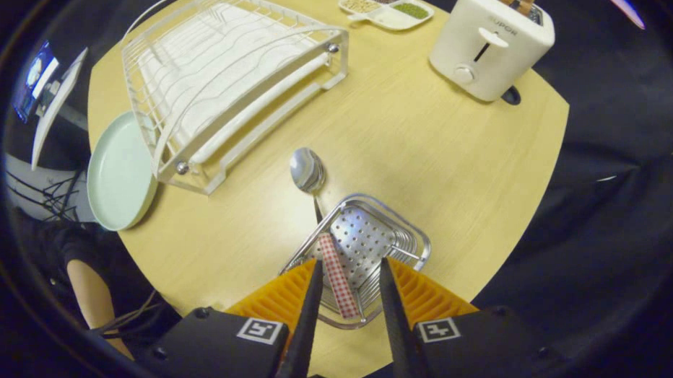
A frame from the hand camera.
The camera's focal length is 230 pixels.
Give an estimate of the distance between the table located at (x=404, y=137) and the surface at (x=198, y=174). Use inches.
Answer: 10.3 in
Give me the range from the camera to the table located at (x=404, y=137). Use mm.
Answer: 273 mm
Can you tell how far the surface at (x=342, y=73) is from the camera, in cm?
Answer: 26.9 cm
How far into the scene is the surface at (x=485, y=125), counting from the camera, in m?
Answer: 0.281 m
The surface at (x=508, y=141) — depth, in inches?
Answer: 11.0 in
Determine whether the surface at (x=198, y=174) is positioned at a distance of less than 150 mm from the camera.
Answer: no
